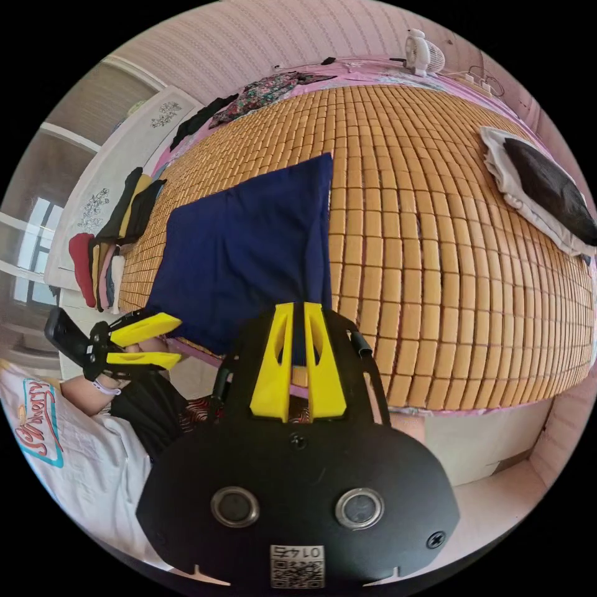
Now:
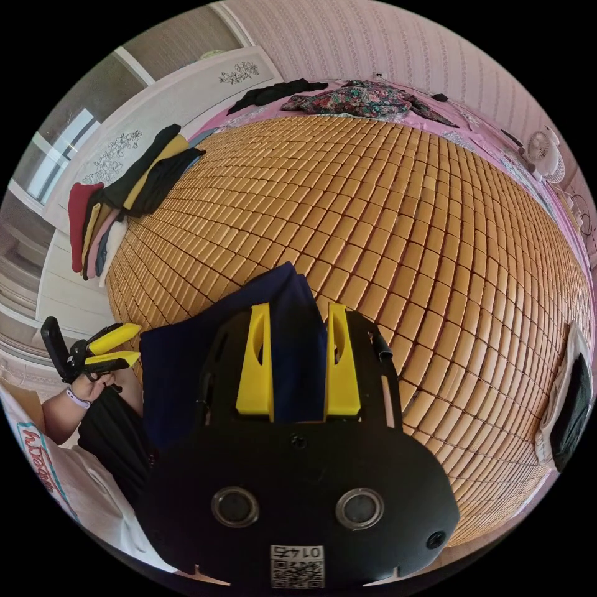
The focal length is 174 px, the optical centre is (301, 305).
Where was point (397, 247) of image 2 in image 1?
[281, 155]
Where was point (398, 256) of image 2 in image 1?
[282, 157]
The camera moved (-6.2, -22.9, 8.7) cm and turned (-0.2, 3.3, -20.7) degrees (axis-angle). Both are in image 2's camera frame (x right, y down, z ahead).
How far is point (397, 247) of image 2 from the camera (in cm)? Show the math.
Same point in image 1: (281, 155)
Lens distortion: too large to triangulate
Depth by eye ≈ 18.6 cm
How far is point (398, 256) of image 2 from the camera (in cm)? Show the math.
Same point in image 1: (282, 157)
Lens distortion: too large to triangulate
Depth by eye ≈ 18.2 cm
